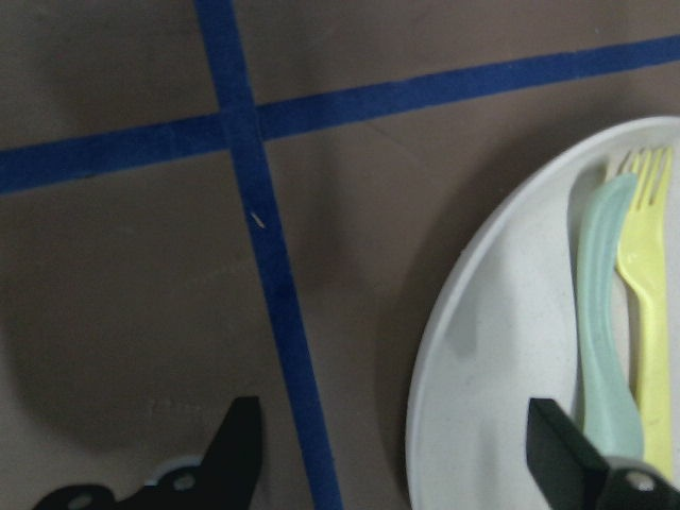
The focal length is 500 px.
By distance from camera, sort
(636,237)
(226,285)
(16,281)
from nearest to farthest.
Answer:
1. (16,281)
2. (226,285)
3. (636,237)

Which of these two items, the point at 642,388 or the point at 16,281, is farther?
the point at 642,388

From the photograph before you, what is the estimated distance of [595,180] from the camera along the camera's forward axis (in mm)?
190

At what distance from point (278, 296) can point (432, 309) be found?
0.06m

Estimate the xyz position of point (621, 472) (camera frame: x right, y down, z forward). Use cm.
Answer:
(5.6, 4.5, 10.2)

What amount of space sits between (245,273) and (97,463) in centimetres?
7.0

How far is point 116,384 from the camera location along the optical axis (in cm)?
14.2

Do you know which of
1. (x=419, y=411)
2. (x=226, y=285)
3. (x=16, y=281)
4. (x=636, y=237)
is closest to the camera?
(x=16, y=281)

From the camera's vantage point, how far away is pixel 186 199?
0.457 ft

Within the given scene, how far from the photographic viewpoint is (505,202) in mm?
175

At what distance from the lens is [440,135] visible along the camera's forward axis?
0.17 metres

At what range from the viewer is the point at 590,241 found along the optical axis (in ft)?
0.61

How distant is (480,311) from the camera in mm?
182

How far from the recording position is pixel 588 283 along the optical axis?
19.2cm

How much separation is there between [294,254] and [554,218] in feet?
0.33

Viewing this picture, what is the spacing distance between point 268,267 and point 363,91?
0.202 feet

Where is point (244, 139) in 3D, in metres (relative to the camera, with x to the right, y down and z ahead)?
(-0.030, -0.033, 0.142)

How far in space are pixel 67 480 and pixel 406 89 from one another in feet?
0.51

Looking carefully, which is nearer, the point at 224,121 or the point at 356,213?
the point at 224,121

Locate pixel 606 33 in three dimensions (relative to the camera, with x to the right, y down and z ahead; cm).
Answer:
(9.7, -8.3, 18.6)

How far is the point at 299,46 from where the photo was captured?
0.14 m

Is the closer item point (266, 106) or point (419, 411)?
point (266, 106)
